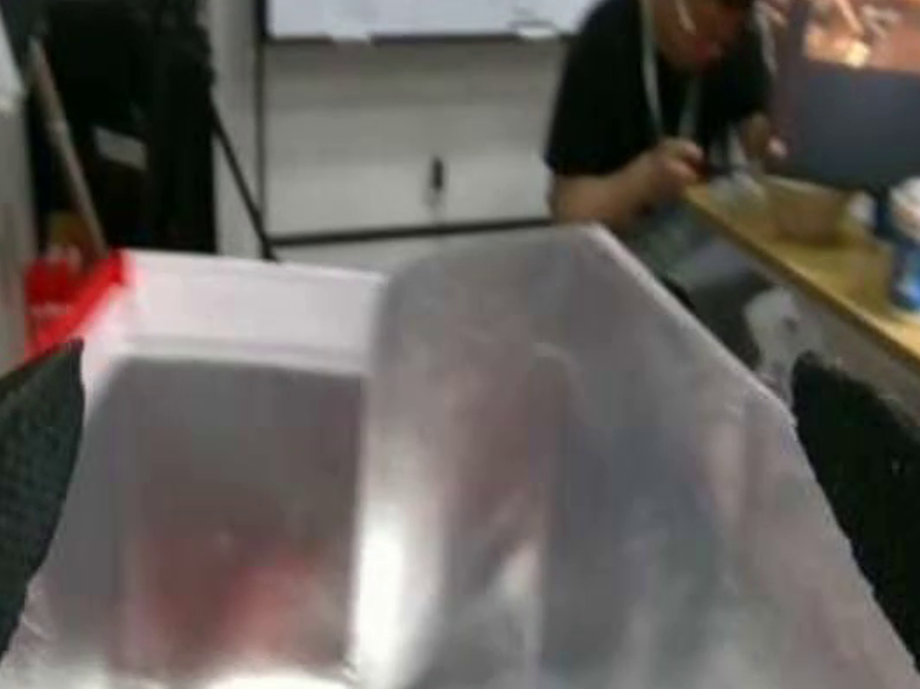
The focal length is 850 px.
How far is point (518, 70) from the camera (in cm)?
292.0
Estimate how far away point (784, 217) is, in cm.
170.8
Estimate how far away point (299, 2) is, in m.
2.408
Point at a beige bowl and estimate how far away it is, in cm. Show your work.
Position in the image: (807, 208)
Opposite edges: (770, 205), (841, 220)
Apparent size = √((841 − 770)² + (220 − 205)²) = 73 px
Real size ≈ 14.1 cm
Depth = focal length × real size / apparent size = 850 × 14.1 / 73 = 164.2 cm
